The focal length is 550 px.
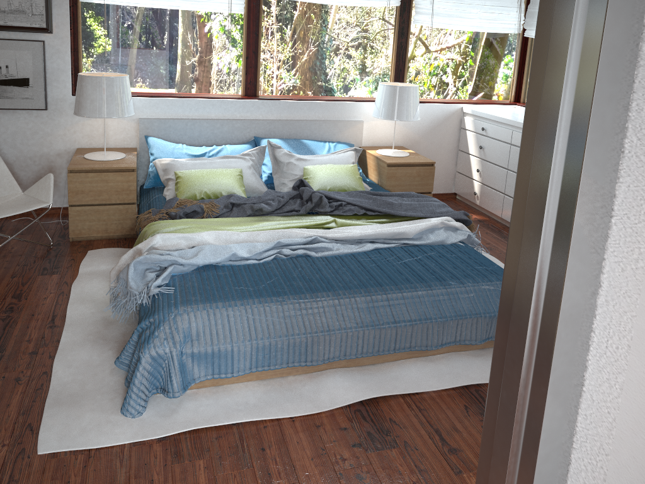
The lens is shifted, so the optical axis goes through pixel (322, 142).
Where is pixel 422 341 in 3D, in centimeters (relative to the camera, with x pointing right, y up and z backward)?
(46, -92, -253)

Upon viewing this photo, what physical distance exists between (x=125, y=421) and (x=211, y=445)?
345mm

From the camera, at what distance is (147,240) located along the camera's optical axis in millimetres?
2786

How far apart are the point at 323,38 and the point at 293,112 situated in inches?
27.5

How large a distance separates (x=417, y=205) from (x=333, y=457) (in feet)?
5.86

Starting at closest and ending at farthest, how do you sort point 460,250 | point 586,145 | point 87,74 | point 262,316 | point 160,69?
point 586,145, point 262,316, point 460,250, point 87,74, point 160,69

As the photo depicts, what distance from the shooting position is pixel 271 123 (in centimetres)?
456

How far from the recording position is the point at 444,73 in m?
5.17

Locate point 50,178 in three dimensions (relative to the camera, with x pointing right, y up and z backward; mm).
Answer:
(-1750, -234, -3530)

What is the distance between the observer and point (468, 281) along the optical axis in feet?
9.05

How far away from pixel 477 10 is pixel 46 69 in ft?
12.1

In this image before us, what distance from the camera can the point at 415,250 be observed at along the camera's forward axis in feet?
10.2

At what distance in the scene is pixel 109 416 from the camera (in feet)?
6.75

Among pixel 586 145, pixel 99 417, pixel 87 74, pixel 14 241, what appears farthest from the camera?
pixel 87 74

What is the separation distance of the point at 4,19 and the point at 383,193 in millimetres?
2892

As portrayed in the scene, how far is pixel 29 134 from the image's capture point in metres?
4.05

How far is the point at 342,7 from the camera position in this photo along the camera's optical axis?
186 inches

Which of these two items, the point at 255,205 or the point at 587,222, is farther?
the point at 255,205

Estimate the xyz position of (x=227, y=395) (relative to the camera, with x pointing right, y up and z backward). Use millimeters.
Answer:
(-387, -1026, -2227)

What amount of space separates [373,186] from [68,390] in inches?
106

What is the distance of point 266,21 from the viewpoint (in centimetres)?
456

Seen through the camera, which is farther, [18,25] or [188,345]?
[18,25]

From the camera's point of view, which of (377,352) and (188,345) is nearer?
(188,345)
